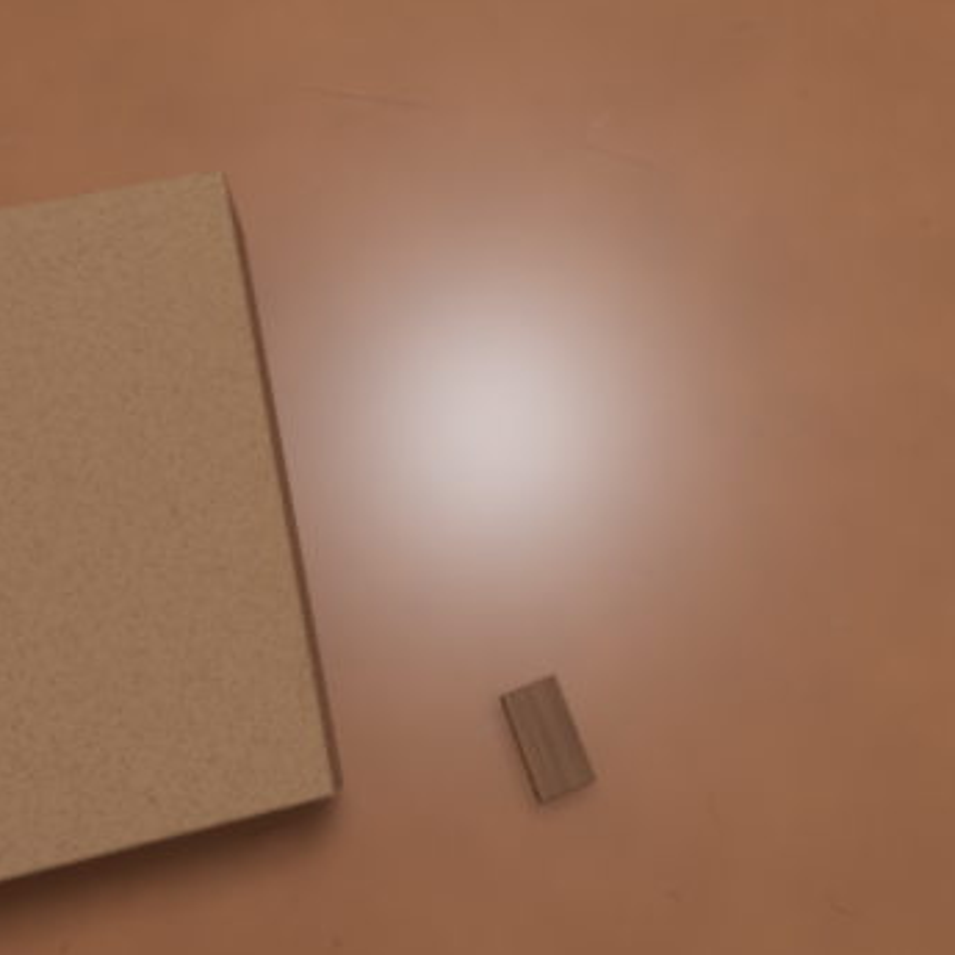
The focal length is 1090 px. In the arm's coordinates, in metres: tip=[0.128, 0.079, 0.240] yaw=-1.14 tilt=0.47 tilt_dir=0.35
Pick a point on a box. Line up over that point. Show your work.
Box: pixel (51, 535)
Where the gripper would land: (419, 751)
Offset right in the picture ≈ -0.108 m
Offset up in the picture ≈ 0.058 m
Picture right, in the arm's axes = (cos(yaw), sin(yaw)) = (cos(-1.14), sin(-1.14)) = (0.418, -0.909)
Picture up, in the arm's axes = (-sin(yaw), cos(yaw)) = (0.909, 0.418)
Move = offset right · picture right + offset up · picture up = -0.108 · (0.418, -0.909) + 0.058 · (0.909, 0.418) = (0.008, 0.122) m
Goal = tip + move = (0.128, 0.079) + (0.008, 0.122) = (0.136, 0.201) m
Distance to move = √(0.008² + 0.122²) = 0.122 m
Lined up to begin with (within 0.02 m)? 0.122 ≥ 0.02, so no
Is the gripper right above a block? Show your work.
Block: pixel (546, 740)
Where the gripper would land: (419, 751)
Offset right in the picture ≈ 0.040 m
Offset up in the picture ≈ 0.004 m
Picture right, in the arm's axes = (cos(yaw), sin(yaw)) = (cos(-1.14), sin(-1.14)) = (0.418, -0.909)
Picture up, in the arm's axes = (-sin(yaw), cos(yaw)) = (0.909, 0.418)
Move = offset right · picture right + offset up · picture up = 0.040 · (0.418, -0.909) + 0.004 · (0.909, 0.418) = (0.020, -0.035) m
Goal = tip + move = (0.128, 0.079) + (0.020, -0.035) = (0.148, 0.044) m
Distance to move = √(0.020² + (-0.035)²) = 0.040 m
Lined up (within 0.02 m)? 0.040 ≥ 0.02, so no
